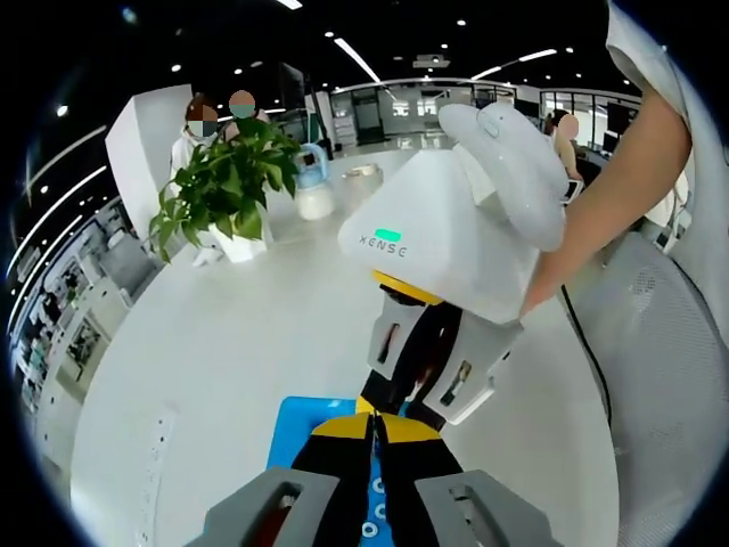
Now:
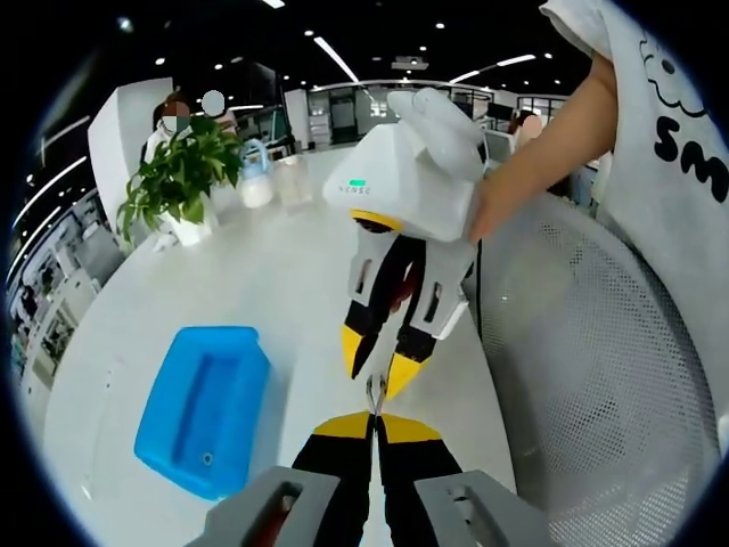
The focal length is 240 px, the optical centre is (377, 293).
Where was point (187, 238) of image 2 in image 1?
[237, 255]
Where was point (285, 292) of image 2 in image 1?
hidden
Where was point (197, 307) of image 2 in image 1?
[277, 348]
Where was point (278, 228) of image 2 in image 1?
hidden
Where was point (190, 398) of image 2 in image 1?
hidden
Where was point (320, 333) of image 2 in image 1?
hidden
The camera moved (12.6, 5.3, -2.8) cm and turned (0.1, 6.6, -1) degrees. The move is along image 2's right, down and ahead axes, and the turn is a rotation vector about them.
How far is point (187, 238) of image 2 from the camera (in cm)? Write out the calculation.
Same point in image 1: (237, 255)
Lens distortion: too large to triangulate
Estimated depth: about 50.0 cm
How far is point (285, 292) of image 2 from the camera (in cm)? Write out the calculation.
Same point in image 1: hidden, so can't triangulate
Estimated depth: about 33.4 cm
